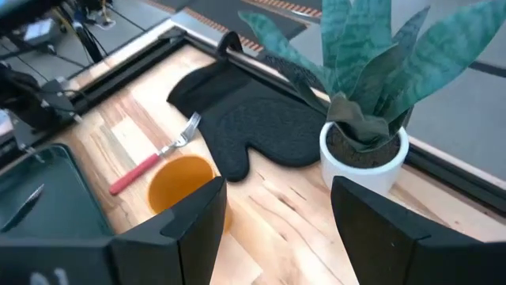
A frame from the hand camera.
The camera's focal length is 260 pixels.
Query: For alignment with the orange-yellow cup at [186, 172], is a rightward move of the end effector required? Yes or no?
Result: no
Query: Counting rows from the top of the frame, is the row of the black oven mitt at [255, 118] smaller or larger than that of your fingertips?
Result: smaller
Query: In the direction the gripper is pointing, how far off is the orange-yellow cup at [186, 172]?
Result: 18.7cm
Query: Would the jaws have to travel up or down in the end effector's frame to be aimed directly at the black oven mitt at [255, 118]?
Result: down
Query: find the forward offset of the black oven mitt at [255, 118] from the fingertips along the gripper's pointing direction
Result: 32.7cm
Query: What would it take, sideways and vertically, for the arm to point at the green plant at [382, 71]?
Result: right 8.7cm / up 3.9cm
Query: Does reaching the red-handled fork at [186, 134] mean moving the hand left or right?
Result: left
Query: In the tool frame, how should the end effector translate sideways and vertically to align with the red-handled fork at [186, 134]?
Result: left 13.3cm / down 9.0cm
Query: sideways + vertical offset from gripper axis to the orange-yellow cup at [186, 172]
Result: left 9.4cm / down 8.8cm
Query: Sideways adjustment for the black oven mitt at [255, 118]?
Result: left 1.0cm
